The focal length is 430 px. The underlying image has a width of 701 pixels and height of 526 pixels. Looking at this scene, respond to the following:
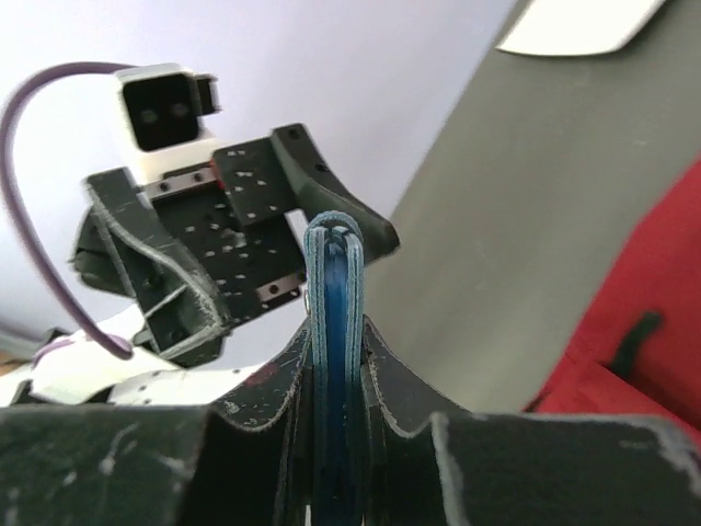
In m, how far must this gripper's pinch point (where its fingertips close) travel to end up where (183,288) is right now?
0.085

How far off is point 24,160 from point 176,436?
0.733 meters

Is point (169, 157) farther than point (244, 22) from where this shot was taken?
No

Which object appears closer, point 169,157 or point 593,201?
point 169,157

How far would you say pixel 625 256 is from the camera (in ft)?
1.053

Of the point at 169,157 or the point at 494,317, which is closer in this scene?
the point at 169,157

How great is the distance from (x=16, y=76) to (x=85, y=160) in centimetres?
12.8

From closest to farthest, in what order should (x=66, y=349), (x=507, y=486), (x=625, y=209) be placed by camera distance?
1. (x=507, y=486)
2. (x=625, y=209)
3. (x=66, y=349)

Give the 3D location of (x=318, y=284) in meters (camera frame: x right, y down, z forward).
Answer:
(-0.008, 0.004, 0.108)

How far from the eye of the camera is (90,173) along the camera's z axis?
0.616m

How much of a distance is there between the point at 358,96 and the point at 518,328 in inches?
18.06

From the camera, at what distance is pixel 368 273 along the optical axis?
73.6 centimetres

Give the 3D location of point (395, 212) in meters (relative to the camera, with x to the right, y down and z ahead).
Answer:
(0.078, -0.094, 0.737)

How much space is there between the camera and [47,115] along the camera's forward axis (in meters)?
0.580

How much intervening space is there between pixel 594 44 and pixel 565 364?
35.4 cm

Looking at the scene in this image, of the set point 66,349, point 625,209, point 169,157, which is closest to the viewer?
point 169,157

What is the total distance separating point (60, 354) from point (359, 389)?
44.8cm

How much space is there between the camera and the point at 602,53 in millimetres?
464

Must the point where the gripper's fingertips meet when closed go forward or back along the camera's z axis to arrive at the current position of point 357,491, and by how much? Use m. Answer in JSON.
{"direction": "back", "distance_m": 0.047}

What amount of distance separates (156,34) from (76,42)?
0.336ft

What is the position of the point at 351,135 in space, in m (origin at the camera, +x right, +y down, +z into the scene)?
(0.001, -0.221, 0.721)

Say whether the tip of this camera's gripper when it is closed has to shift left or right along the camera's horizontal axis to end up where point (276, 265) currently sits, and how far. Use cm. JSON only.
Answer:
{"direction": "left", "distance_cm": 4.0}

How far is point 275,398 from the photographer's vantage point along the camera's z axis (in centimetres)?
8.0

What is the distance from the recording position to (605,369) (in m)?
0.245

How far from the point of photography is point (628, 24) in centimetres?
42.9

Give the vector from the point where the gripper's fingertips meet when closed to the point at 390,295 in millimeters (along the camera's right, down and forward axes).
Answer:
(65, 23, 506)

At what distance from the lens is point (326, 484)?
0.103 metres
